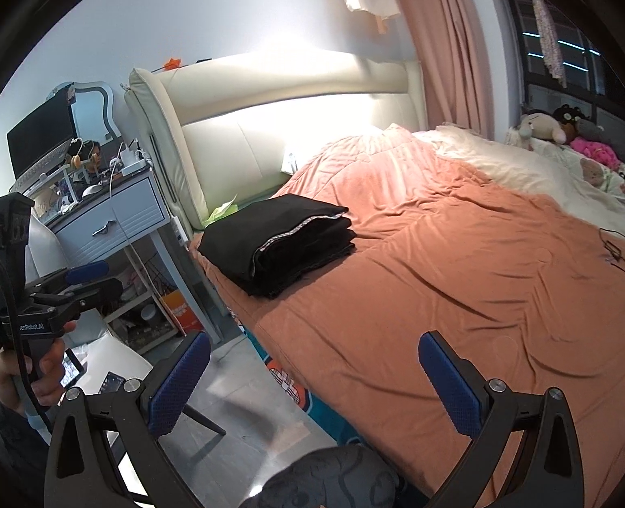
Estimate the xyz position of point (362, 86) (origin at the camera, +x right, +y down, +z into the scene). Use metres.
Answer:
(0.277, -0.939, 1.221)

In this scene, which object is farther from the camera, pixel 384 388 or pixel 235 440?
pixel 235 440

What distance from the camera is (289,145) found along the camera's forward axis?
104.6 cm

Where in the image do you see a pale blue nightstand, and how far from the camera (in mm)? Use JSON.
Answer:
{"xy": [114, 222], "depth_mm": 565}

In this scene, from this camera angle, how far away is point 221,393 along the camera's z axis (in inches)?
31.74

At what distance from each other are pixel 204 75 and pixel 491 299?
1124 millimetres

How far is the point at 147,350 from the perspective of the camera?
100.8 cm

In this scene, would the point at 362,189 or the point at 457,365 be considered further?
the point at 362,189

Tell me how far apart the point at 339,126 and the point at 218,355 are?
47.03 inches

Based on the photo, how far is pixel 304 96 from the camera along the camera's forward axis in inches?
41.51

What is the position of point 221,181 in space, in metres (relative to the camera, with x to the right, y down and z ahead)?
(-0.340, -0.276, 0.917)

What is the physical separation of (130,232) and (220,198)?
0.404 metres

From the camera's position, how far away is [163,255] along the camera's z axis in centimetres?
75.1

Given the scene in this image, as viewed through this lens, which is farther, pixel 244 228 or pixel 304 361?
pixel 244 228

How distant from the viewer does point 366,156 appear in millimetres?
870

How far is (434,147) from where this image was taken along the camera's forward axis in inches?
40.30

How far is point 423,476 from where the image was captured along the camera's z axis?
17.8 cm

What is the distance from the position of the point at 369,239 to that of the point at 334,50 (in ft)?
4.056
